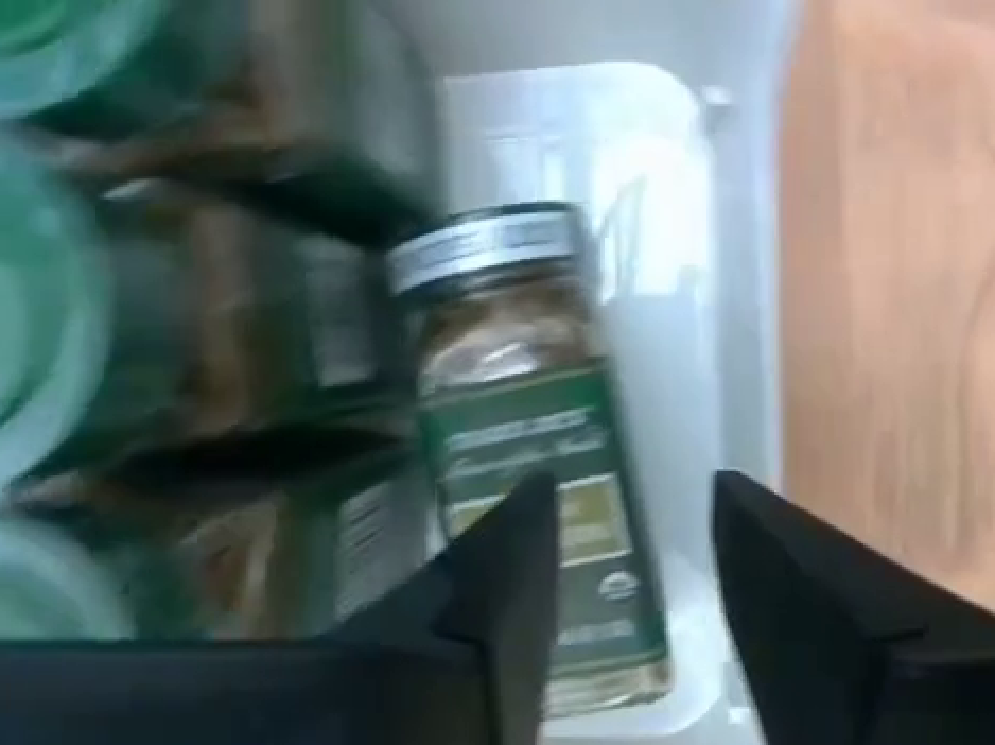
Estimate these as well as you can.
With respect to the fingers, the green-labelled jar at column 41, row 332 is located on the left.
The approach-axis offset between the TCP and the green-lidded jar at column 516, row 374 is 3.3 cm.
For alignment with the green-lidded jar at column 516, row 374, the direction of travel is left.
